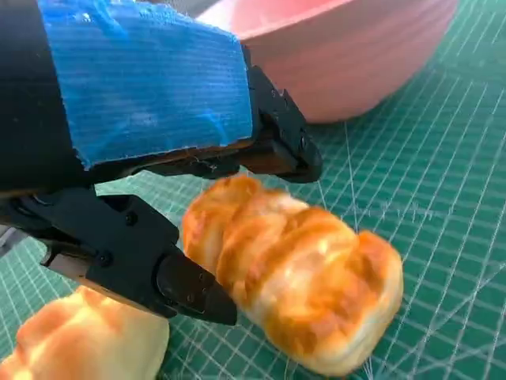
Input: Tell me the actual length of the bread near (320,285). Roughly is fine.
Output: 11 centimeters
Input: Edge to edge, how wide is the bread near (320,285)? Roughly is fine.
Output: 5 centimeters
Input: What distance separates the bread near (320,285) from the camera? Roughly is fine.
Output: 11 centimeters
Input: distance from camera to the bowl? Roughly is fine.
Output: 16 centimeters
